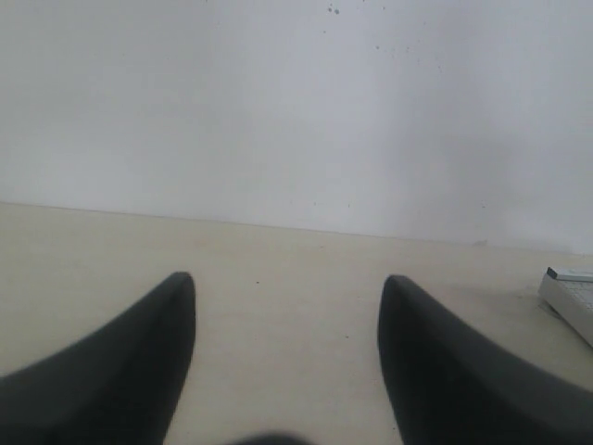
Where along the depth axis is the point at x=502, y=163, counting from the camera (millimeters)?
It's roughly 671 millimeters from the lens.
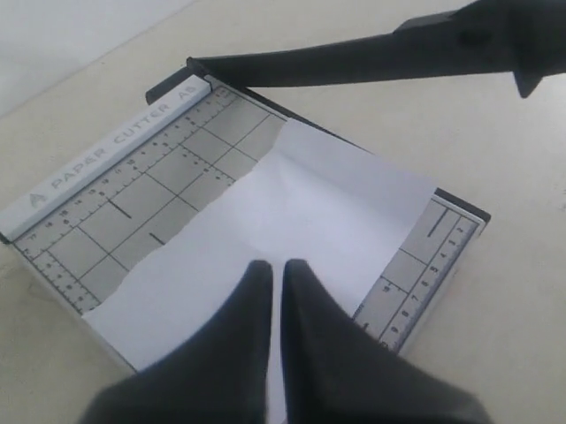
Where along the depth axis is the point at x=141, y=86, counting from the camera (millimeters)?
It's roughly 378 millimeters from the lens.
